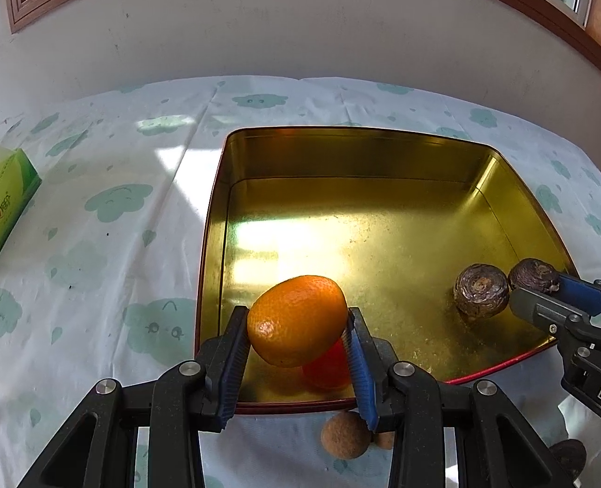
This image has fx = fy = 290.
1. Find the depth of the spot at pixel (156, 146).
10.2 inches.
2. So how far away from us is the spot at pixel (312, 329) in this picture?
3.9 inches.
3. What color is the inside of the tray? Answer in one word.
Gold
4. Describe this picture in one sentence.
A black gripper holds a fruit over a shiny metal tray on a cloud-patterned tablecloth, while another gripper at the right reaches toward two dark, round, wrinkled objects.
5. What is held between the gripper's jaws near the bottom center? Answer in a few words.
An orange citrus fruit
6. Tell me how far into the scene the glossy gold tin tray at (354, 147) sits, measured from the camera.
8.2 inches.
